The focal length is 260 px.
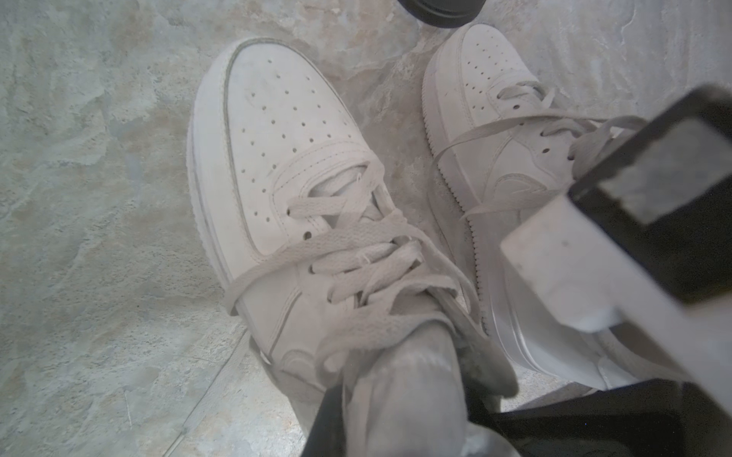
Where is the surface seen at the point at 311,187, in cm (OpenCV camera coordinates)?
(-2.2, -2.4, 12.5)

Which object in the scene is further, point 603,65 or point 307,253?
point 603,65

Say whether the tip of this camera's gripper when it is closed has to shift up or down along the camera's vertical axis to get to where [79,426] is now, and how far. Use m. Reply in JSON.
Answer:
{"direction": "down", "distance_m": 0.060}

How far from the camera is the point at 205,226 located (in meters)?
0.13

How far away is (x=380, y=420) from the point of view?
6.7 cm

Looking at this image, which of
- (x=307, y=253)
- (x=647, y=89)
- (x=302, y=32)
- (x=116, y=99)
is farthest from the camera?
(x=647, y=89)

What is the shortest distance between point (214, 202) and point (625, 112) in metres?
0.43

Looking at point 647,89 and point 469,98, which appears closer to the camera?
point 469,98

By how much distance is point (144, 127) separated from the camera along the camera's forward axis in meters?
0.19

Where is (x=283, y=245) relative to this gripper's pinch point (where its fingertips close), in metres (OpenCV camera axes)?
(-0.033, -0.048, 0.023)

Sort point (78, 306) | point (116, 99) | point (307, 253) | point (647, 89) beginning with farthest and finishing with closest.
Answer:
point (647, 89)
point (116, 99)
point (78, 306)
point (307, 253)

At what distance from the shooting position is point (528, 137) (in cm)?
16.1

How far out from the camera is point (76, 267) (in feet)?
0.57

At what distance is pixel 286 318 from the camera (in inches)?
4.38

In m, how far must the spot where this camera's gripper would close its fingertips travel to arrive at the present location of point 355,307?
0.03

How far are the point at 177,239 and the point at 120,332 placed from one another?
0.220 ft

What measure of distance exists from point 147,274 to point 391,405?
0.632 feet

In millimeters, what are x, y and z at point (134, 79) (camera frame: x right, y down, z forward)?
(-168, -114, 194)

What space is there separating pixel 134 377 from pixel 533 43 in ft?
1.51

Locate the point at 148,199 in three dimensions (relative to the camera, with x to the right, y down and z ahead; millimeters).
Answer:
(-150, -28, 186)

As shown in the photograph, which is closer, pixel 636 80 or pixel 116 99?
pixel 116 99

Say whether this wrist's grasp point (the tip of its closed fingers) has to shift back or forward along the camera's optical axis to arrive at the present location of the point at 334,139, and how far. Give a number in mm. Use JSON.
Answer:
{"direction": "forward", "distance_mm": 41}

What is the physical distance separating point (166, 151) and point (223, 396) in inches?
6.81

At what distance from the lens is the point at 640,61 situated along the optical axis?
310 mm

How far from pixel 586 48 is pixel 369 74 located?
26.8cm

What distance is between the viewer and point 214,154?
0.13 metres

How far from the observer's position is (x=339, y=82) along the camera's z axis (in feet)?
0.74
